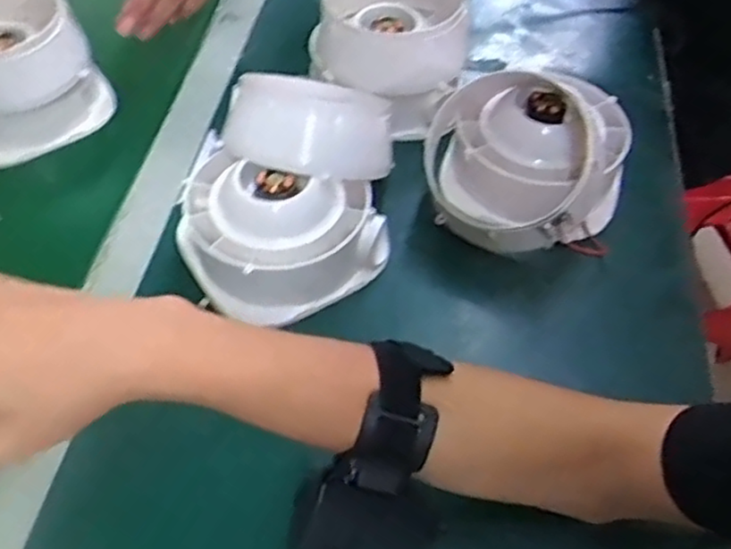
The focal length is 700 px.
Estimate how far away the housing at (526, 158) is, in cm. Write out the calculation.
Opposite edges: (423, 146), (631, 146)
Actual size ≈ 15.9 cm
Size in the image = 631 - 423 = 208 px
Distance from the camera = focal length × actual size / size in the image = 700 × 15.9 / 208 = 53.5 cm
